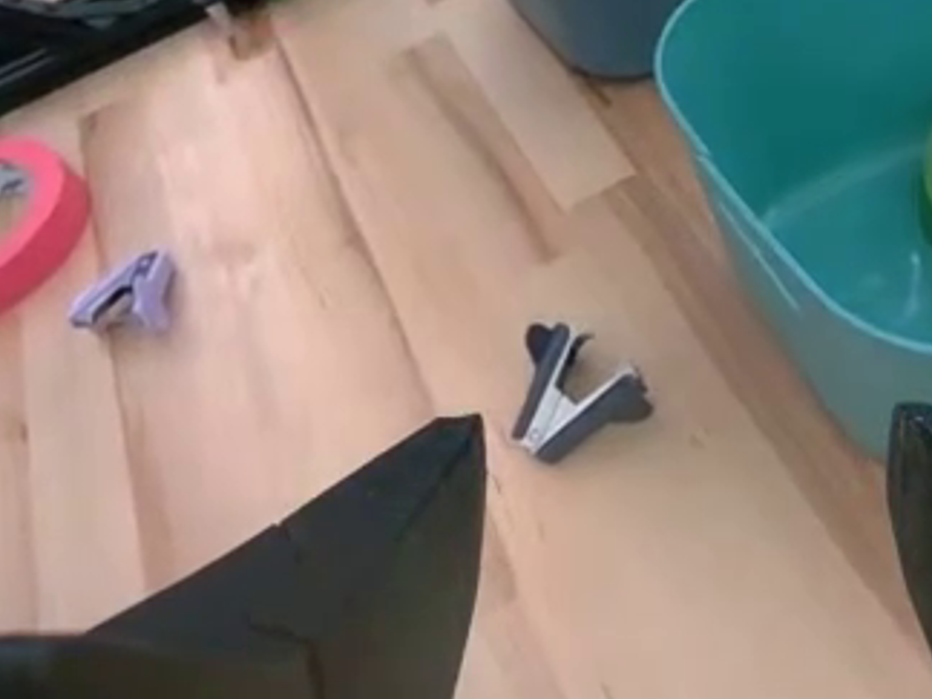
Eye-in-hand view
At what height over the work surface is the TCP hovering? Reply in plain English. The tool tip's height over the work surface is 23.6 centimeters.
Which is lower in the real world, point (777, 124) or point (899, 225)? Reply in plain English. The one that's lower is point (899, 225).
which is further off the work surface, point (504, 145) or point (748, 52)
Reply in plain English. The one that's higher is point (748, 52).
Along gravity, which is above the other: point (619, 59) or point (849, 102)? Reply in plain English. Of point (619, 59) and point (849, 102), point (849, 102) is higher.
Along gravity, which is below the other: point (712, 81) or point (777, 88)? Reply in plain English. The one that's lower is point (777, 88).
